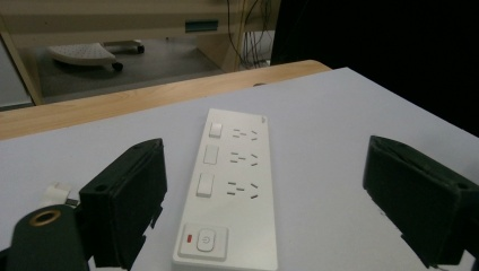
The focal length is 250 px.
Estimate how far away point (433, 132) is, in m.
0.439
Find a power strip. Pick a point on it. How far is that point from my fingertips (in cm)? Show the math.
Where the fingertips would meet: at (262, 149), depth: about 11.2 cm
Power strip: at (226, 233), depth: about 21.0 cm
Forward = object depth - fingertip depth = 21.0 - 11.2 = 9.8 cm
Right of the fingertips: about -2.1 cm
Down from the fingertips: about 7.8 cm
Distance = sqrt(forward^2 + right^2 + down^2) = sqrt(9.8^2 + (-2.1)^2 + 7.8^2) = 12.7 cm
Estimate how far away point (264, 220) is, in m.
0.226
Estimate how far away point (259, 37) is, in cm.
183.2
